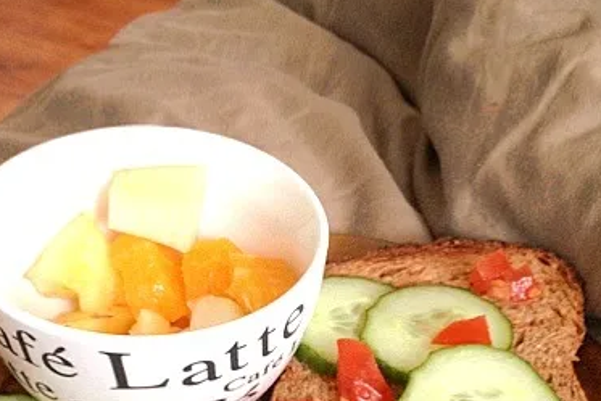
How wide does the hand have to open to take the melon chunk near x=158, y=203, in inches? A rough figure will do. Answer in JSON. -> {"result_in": 1}
